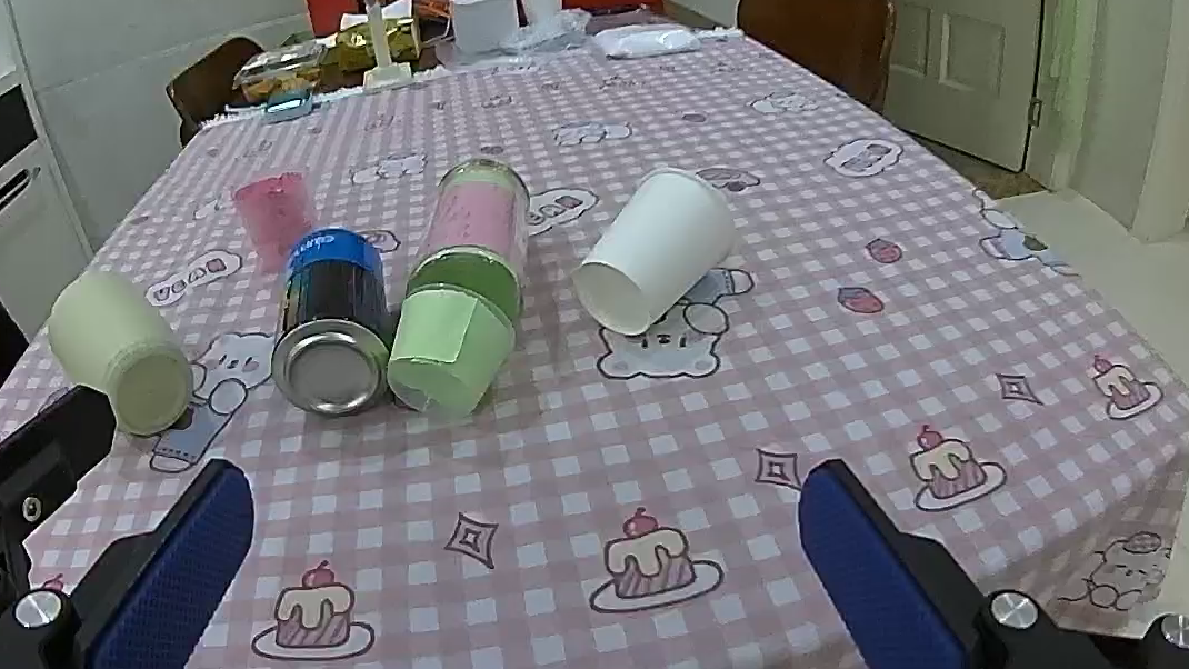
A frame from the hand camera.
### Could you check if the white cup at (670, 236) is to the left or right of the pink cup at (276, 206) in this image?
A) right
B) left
A) right

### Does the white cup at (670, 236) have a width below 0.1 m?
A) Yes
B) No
A) Yes

